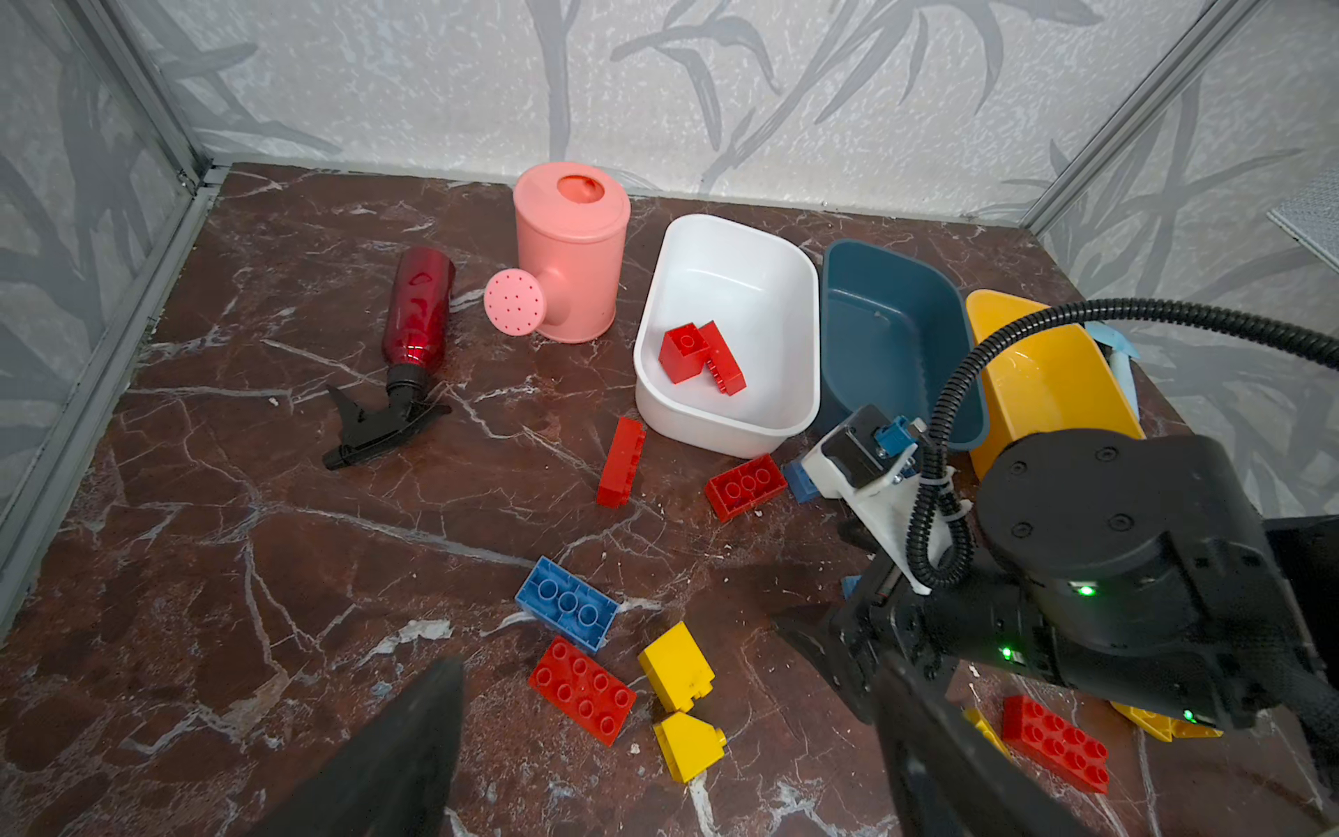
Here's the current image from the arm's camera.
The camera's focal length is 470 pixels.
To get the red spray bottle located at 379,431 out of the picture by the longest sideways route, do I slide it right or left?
right
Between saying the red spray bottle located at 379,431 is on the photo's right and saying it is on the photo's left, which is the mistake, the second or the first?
the first
